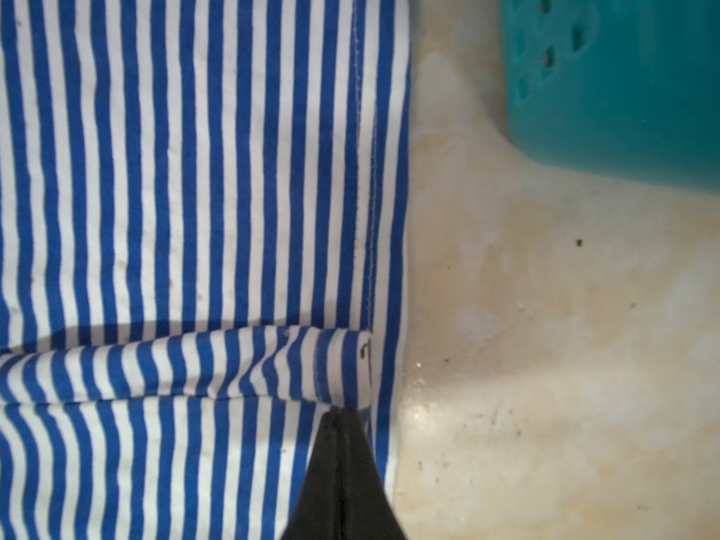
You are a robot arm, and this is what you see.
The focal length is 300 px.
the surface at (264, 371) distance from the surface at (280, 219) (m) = 0.050
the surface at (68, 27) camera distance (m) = 0.088
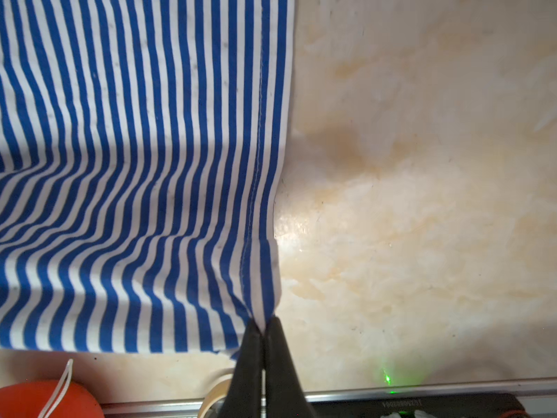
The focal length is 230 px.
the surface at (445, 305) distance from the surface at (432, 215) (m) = 0.074
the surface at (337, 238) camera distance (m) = 0.173
